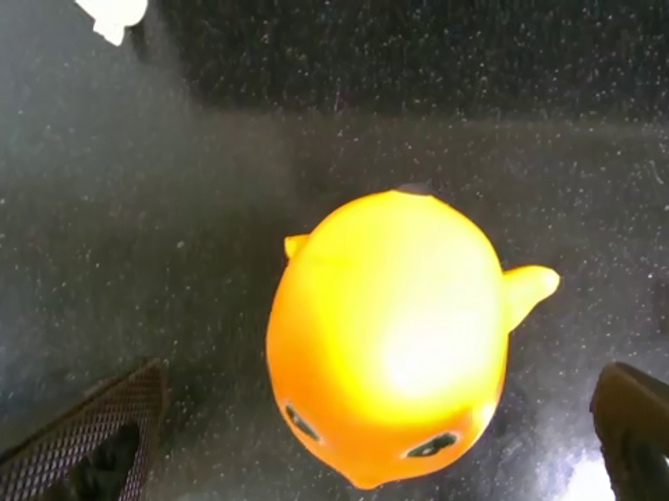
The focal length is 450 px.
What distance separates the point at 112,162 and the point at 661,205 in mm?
314

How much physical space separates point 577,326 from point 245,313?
16.6 centimetres

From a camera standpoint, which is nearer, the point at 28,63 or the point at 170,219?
the point at 170,219

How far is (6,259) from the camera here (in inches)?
11.55

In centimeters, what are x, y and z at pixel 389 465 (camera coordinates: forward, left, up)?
(9.7, -1.2, -4.7)

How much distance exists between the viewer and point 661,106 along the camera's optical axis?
0.735 ft

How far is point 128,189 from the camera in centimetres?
28.6

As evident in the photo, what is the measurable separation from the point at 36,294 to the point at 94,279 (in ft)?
0.13

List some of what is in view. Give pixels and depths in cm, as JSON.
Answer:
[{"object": "orange toy", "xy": [389, 334], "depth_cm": 9.1}]

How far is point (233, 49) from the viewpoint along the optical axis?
0.30 meters

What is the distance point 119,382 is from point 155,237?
0.654 feet

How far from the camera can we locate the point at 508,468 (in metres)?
0.20

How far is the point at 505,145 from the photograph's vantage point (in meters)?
0.24

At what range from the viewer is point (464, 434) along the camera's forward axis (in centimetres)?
9.7

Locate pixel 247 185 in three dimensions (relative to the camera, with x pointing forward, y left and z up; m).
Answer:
(0.267, 0.051, 0.038)

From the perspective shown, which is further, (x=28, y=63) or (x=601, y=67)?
(x=28, y=63)

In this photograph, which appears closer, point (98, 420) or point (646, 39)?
point (98, 420)

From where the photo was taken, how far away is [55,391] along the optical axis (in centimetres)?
26.0
